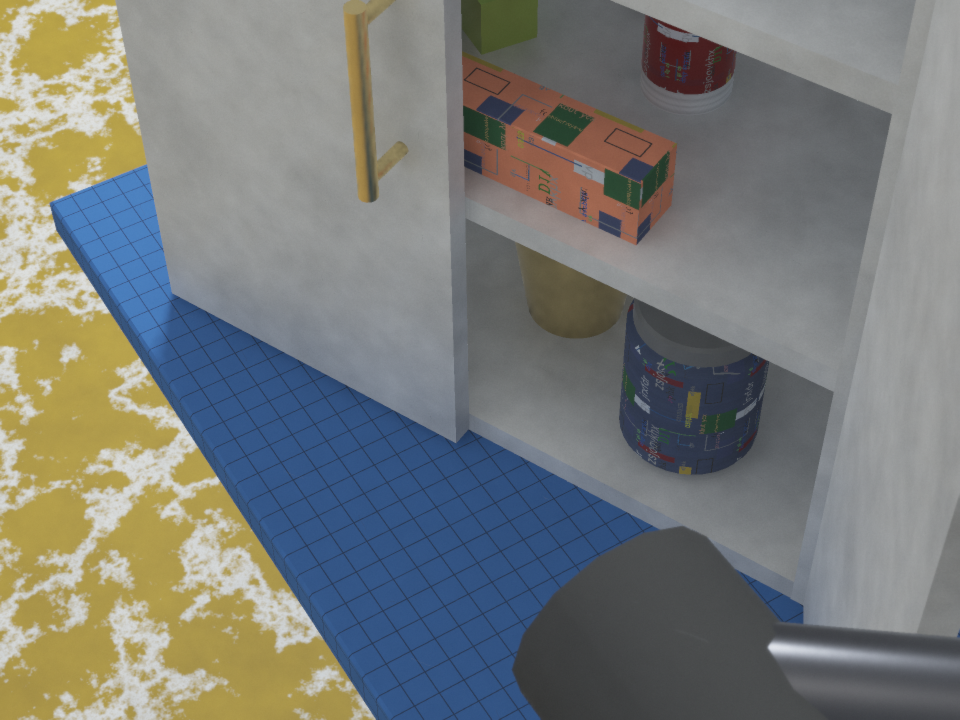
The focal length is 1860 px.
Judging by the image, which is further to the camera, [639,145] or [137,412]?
[137,412]

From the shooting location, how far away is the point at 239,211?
108.5 cm

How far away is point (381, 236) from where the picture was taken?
1.017 metres

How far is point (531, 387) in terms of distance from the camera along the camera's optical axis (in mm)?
1123

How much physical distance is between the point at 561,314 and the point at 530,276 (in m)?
0.032

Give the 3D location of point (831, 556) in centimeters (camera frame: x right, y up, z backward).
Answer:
(17.4, -9.7, -91.9)

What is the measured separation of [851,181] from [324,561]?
0.362m

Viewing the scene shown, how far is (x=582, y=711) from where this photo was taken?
0.474 meters

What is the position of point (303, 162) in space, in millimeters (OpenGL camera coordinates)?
(-97, 108, -1015)

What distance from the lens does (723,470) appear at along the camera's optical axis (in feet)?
3.545

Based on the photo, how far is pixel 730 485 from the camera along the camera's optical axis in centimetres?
107.3

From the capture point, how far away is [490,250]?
3.938 feet

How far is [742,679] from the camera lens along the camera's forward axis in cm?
46.0

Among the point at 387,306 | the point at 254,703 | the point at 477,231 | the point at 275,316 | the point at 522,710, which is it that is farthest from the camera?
the point at 254,703

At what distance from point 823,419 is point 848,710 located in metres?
0.661

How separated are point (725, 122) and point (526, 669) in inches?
22.62

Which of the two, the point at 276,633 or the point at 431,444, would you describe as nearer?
the point at 431,444
